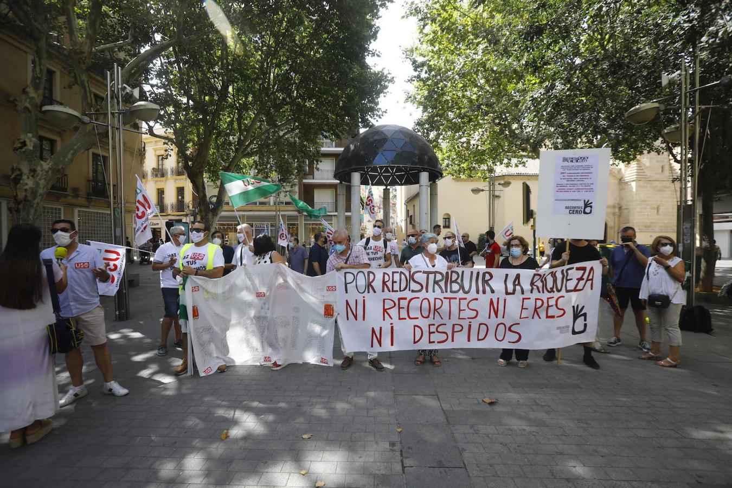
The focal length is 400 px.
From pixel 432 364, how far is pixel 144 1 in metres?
11.6

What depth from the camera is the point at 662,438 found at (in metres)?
3.41

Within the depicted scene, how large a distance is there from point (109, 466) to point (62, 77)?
21907mm

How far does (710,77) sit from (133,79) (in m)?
15.1

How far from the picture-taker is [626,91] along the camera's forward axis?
32.9 ft

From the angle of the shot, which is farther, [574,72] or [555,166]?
[574,72]

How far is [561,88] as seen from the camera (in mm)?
10500

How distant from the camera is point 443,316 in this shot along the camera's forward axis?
5.22 metres

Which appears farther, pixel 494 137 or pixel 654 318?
pixel 494 137

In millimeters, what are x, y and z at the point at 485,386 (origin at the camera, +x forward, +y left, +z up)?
(4652, -1400, -1667)

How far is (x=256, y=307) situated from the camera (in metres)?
5.27

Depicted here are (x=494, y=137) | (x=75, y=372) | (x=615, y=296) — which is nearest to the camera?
(x=75, y=372)

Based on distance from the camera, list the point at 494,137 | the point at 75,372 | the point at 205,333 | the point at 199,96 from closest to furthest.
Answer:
the point at 75,372 → the point at 205,333 → the point at 199,96 → the point at 494,137

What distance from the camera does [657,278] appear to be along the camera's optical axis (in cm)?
534

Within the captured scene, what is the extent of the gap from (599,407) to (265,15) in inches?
505

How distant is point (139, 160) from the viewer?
27.0 metres

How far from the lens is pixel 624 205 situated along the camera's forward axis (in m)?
37.8

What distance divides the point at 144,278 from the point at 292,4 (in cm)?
1259

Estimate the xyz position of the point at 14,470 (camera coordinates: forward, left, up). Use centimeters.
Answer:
(298, 264, -170)

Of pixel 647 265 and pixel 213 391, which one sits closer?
pixel 213 391

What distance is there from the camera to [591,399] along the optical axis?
167 inches

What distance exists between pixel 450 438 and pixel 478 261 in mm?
25518

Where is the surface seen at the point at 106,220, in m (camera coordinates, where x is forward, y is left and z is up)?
(22.81, 14.93, 1.35)
